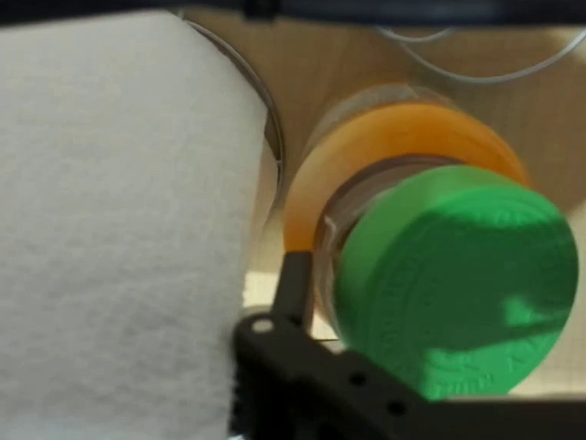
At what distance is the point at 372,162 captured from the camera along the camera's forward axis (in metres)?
0.175

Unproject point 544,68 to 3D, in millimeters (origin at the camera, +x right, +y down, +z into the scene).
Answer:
(142, -86, 306)

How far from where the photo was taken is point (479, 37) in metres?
0.304

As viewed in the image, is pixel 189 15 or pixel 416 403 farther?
pixel 189 15

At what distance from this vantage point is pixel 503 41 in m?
0.304

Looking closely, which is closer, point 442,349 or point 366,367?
point 366,367

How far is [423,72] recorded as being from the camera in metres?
0.313

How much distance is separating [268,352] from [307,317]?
0.027 metres

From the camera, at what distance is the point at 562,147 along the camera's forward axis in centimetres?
31.9

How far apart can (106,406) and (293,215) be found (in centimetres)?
10.1

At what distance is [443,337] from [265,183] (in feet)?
0.692

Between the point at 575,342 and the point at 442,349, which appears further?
the point at 575,342

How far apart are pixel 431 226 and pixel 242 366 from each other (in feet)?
0.189

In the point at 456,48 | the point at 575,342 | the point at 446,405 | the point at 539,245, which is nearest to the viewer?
the point at 446,405

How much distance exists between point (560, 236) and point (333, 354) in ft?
0.246

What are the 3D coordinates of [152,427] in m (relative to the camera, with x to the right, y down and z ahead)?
(-0.022, 0.032, 0.092)

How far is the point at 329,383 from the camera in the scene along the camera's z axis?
0.091 meters

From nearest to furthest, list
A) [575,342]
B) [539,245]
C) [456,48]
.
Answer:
1. [539,245]
2. [456,48]
3. [575,342]

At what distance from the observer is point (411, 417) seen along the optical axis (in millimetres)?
82

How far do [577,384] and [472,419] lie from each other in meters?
0.345

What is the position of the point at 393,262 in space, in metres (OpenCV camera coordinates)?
(0.026, 0.011, 0.141)

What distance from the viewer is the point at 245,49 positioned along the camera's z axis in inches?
12.64

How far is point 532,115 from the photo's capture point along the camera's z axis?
31.5cm
